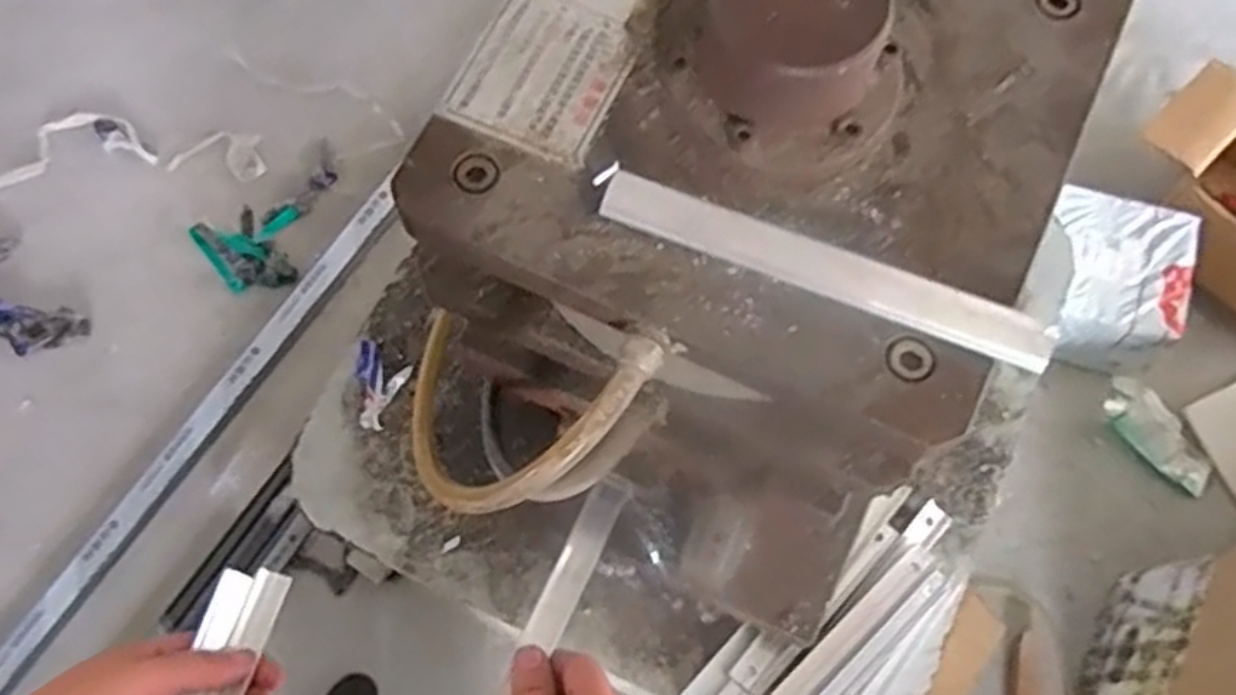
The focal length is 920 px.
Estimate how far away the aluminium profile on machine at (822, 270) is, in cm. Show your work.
Opposite edges: (592, 183), (1052, 349)
True span ~ 17.3 cm
Apparent span = sqrt((1052 - 592)**2 + (349 - 183)**2) = 489 px
Distance from the camera = focal length * true span / apparent span = 920 * 17.3 / 489 = 32.5 cm
